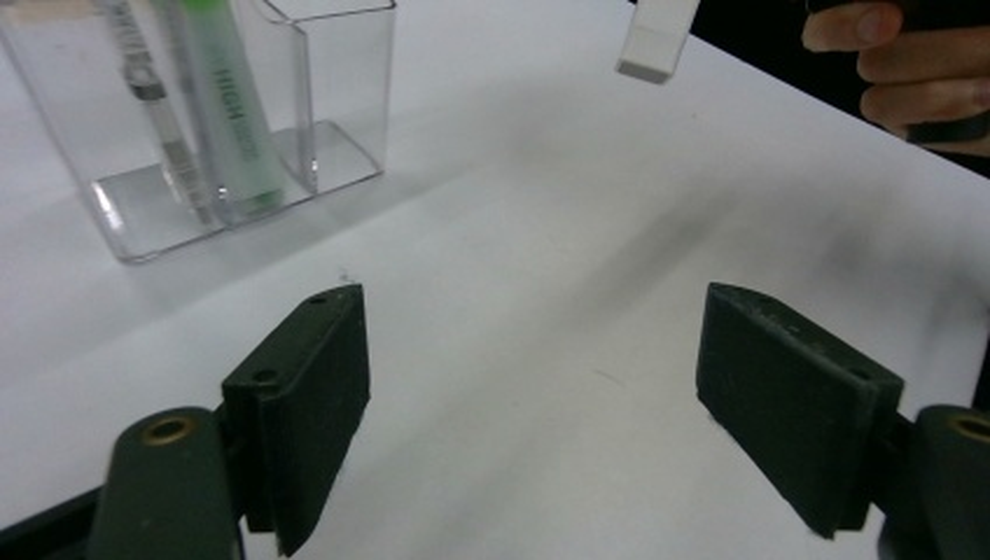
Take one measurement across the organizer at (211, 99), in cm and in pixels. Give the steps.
Physical size ≈ 12.7 cm
Opposite edges: (52, 130), (386, 130)
Size in pixels = 386 − 52 = 334 px
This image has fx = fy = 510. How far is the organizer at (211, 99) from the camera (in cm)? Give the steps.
Depth = focal length × physical size / size in pixels = 510 × 12.7 / 334 = 19.4 cm
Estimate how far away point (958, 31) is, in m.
0.190
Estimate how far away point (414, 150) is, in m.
0.291
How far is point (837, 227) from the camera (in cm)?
32.9
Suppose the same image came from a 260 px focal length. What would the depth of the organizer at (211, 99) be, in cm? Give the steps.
Depth = focal length × physical size / size in pixels = 260 × 12.7 / 334 = 9.9 cm
